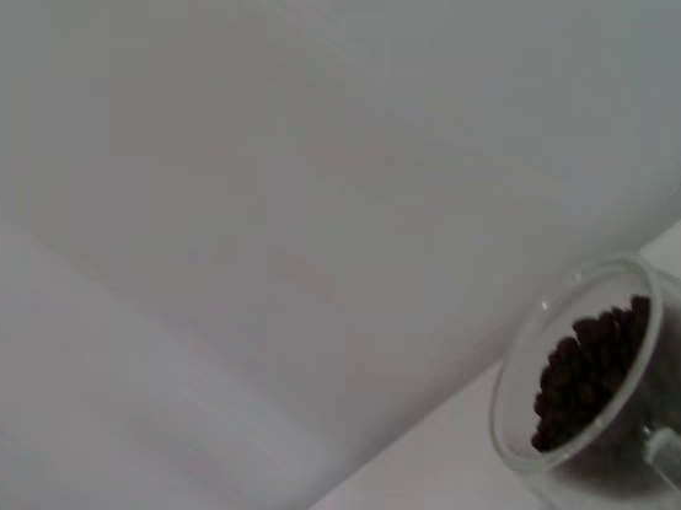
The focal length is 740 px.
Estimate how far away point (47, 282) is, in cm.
54.4
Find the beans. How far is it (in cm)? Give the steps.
Location: (591, 369)
Endpoints: (532, 444), (638, 295)
Size in pixels = √((638 - 532)² + (444 - 295)²) = 183 px
Real size ≈ 6.5 cm
Depth = focal length · real size / size in pixels = 740 · 6.5 / 183 = 26.3 cm
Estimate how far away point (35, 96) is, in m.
0.452
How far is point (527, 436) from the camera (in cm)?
27.2
